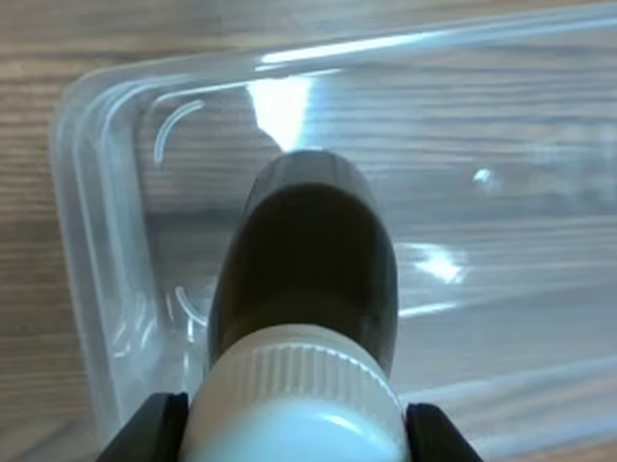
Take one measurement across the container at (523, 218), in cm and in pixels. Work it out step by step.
Real size ~ 20.5 cm
Endpoints: (498, 19), (552, 446)
Size in the image = sqrt((552 - 498)**2 + (446 - 19)**2) = 430 px
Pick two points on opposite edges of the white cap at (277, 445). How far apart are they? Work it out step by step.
Real size ~ 2.7 cm
Endpoints: (183, 445), (406, 445)
Size in the image = 406 - 183 = 223 px
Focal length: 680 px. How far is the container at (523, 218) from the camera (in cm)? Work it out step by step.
Distance from the camera = focal length * real size / size in the image = 680 * 20.5 / 430 = 32.4 cm
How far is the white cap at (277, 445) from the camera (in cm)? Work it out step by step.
Distance from the camera = focal length * real size / size in the image = 680 * 2.7 / 223 = 8.2 cm
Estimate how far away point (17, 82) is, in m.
0.272
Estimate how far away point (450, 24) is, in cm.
28.9
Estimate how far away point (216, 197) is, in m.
0.290
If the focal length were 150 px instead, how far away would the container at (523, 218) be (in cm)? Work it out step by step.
Distance from the camera = focal length * real size / size in the image = 150 * 20.5 / 430 = 7.2 cm
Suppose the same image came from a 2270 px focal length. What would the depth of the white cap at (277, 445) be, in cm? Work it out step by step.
Distance from the camera = focal length * real size / size in the image = 2270 * 2.7 / 223 = 27.5 cm
